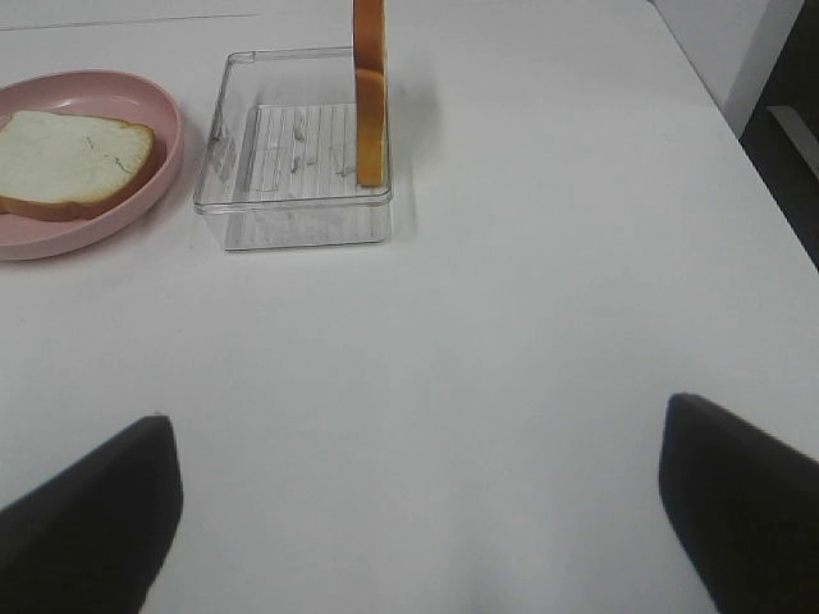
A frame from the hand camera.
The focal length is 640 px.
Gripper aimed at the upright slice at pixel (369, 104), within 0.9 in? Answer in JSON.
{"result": false}
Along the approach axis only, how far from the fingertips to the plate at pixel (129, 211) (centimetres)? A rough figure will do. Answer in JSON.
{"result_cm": 35}
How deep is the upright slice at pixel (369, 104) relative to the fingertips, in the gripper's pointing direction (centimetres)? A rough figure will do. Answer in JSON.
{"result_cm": 35}
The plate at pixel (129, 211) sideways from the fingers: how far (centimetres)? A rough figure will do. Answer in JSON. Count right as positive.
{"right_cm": -19}
